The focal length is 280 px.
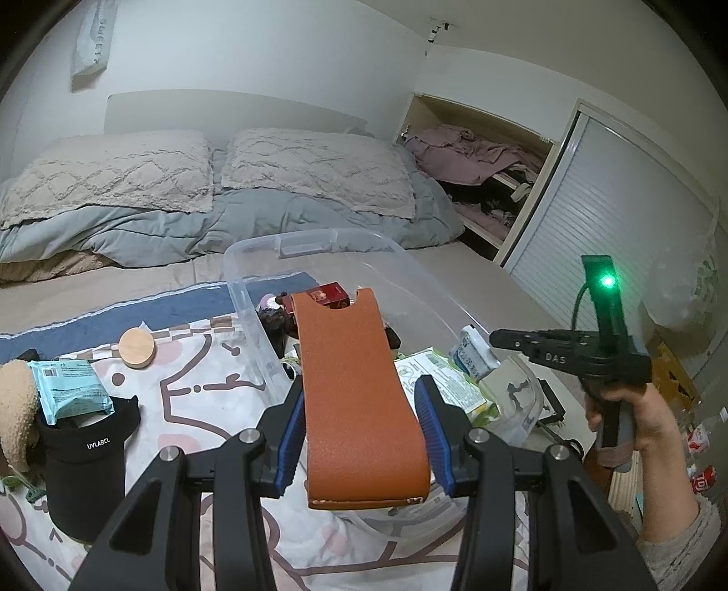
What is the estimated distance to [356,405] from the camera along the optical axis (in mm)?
100

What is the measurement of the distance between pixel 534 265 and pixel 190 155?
123.4 cm

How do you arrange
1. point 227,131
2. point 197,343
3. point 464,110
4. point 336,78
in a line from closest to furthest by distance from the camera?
point 197,343
point 227,131
point 336,78
point 464,110

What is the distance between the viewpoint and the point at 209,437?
1.022 ft

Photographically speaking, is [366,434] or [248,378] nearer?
[366,434]

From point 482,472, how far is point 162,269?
2.295ft

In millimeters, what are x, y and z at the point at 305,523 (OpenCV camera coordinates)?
(-70, 259, 267)

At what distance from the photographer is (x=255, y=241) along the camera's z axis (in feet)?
1.149

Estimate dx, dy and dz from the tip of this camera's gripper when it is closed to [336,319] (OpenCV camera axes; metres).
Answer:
(-0.012, -0.031, 0.004)

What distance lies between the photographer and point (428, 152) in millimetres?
1175

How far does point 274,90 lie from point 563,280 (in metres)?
1.357

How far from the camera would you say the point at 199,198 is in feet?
1.875

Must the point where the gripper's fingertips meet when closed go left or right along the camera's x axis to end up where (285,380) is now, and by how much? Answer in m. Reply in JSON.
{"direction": "left", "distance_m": 0.061}

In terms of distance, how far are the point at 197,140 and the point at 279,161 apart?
0.902 feet

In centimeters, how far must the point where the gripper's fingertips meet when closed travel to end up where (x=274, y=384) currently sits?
11.0

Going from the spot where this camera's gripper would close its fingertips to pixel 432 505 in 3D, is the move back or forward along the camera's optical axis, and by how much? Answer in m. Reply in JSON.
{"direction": "forward", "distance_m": 0.039}

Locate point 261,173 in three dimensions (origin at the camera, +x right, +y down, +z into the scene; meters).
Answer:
(-0.280, -0.386, 0.678)

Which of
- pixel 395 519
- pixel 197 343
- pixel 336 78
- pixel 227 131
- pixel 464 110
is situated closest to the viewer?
pixel 395 519

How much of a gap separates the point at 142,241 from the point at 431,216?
956 mm

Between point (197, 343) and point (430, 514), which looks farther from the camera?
point (197, 343)

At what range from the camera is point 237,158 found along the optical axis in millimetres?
665

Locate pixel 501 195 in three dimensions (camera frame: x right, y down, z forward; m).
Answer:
(0.656, -0.551, 1.124)

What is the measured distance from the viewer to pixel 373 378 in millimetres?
111

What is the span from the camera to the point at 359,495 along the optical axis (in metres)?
0.077

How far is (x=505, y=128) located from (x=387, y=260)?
1.095 m

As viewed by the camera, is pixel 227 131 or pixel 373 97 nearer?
pixel 227 131

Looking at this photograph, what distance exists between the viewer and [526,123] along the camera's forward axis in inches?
30.96
